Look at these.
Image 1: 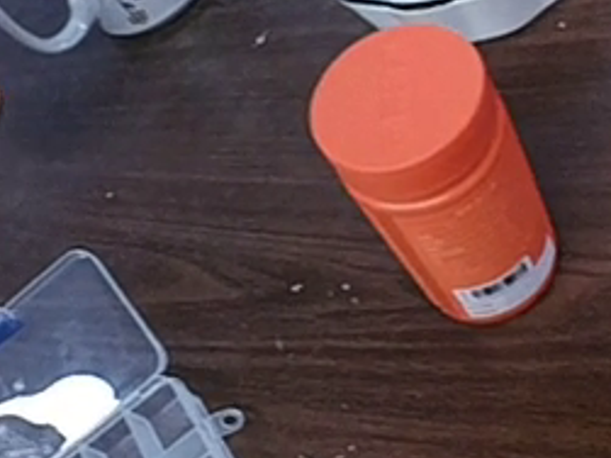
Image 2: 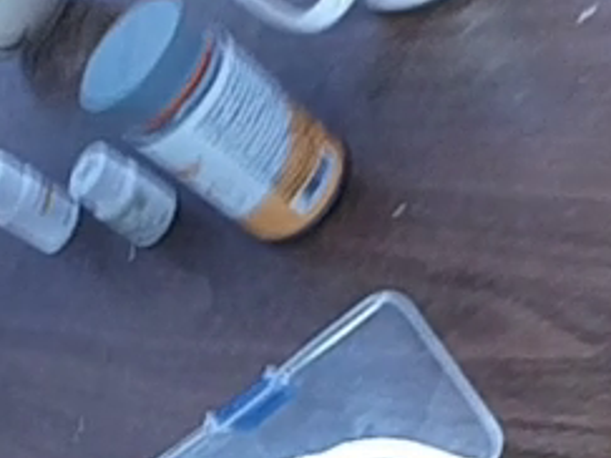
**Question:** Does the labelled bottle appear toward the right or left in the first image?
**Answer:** Right.

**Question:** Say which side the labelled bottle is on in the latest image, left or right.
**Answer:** Left.

